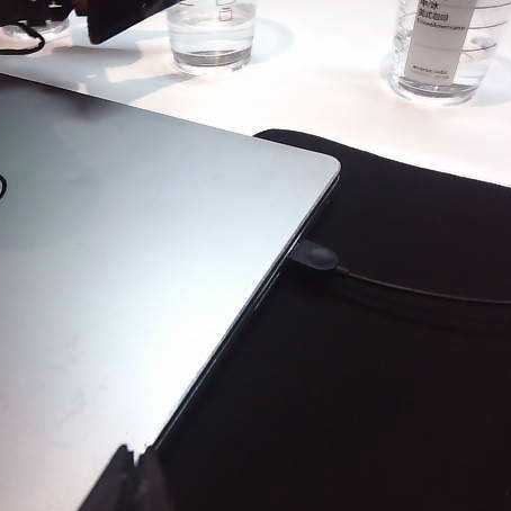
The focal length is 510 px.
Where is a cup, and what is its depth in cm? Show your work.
Location: (211, 30)
Edge pixels: (170, 37), (252, 37)
Size in the image = 252 − 170 = 82 px
Physical size ≈ 6.4 cm
Depth = focal length × physical size ÷ size in the image = 510 × 6.4 ÷ 82 = 39.8 cm
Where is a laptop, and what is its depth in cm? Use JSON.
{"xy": [46, 253], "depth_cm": 22.9}
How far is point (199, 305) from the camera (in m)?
0.20
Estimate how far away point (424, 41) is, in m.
0.33
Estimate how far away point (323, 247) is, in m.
0.24
